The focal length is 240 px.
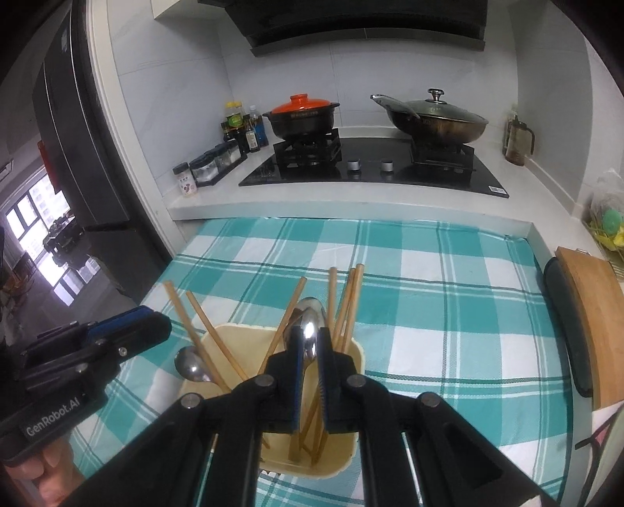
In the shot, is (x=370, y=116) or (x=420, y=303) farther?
(x=370, y=116)

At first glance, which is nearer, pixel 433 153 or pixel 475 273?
pixel 475 273

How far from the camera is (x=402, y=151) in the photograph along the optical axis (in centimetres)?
65.3

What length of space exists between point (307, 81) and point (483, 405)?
1087mm

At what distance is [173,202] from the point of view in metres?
0.671

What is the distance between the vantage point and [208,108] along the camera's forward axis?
722 mm

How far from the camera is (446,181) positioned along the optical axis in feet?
1.585

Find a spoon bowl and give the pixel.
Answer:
[308,312]

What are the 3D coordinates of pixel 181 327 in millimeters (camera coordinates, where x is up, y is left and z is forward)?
(-104, 226, 382)

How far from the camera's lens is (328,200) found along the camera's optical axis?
49.6 cm

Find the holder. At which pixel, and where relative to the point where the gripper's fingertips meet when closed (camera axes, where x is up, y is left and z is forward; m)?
[234, 330], offset (-0.023, 0.073, 0.095)

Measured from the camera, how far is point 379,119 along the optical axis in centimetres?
78.8

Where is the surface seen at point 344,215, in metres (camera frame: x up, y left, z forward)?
(0.117, -0.080, 0.506)

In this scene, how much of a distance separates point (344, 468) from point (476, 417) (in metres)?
0.204

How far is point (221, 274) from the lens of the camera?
46.4 centimetres

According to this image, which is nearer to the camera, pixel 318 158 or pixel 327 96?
pixel 318 158

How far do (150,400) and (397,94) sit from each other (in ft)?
3.705

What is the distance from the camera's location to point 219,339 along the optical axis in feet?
0.725

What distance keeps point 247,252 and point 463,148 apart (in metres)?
0.648
